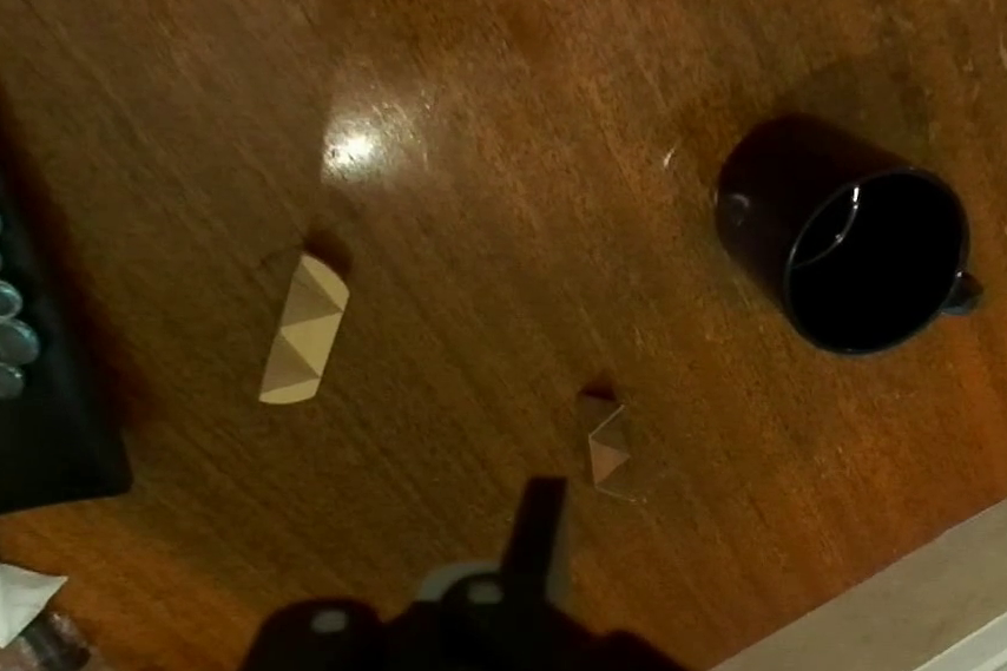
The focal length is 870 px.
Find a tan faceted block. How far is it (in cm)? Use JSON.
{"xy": [305, 330], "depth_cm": 38.2}
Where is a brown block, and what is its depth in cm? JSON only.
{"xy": [610, 451], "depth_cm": 45.9}
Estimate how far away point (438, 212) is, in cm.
39.3
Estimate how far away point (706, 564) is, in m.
0.542
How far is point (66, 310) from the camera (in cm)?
36.9
